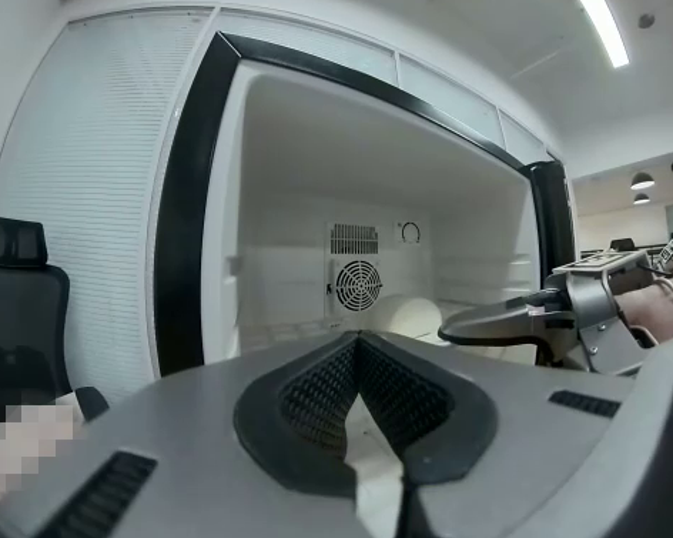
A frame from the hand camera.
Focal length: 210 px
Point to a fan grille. (355, 284)
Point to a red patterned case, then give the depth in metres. There isn't a red patterned case in this view.
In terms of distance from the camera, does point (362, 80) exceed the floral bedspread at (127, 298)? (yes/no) I can't find the floral bedspread in this picture.
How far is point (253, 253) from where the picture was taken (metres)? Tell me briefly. Roughly 0.280 m from the viewpoint.
